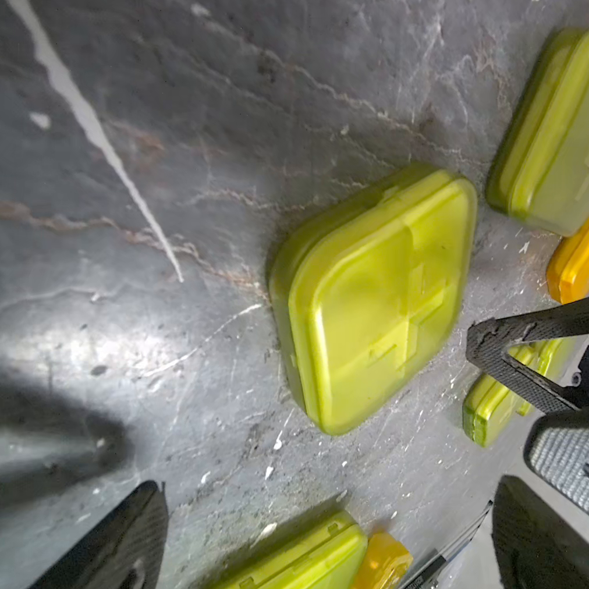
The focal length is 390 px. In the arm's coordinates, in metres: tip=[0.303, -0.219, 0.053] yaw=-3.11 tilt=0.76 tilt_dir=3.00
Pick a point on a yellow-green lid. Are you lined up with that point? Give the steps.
Yellow-green lid: pixel (577, 114)
Going straight down, the gripper lands at: (243, 408)
Error right in the image ≈ 0.135 m
Error up in the image ≈ 0.063 m
Image right, in the arm's axes = (cos(yaw), sin(yaw)) = (cos(-3.11), sin(-3.11)) = (-1.000, -0.032)
Image up, in the arm's axes = (-sin(yaw), cos(yaw)) = (0.032, -1.000)
Move = error right × image right + error up × image up = 0.135 × (-1.000, -0.032) + 0.063 × (0.032, -1.000) = (-0.133, -0.067) m
Goal = tip + move = (0.303, -0.219) + (-0.133, -0.067) = (0.170, -0.286) m
Distance to move = √((-0.133)² + (-0.067)²) = 0.149 m
Lined up (within 0.02 m)? 0.149 ≥ 0.02, so no
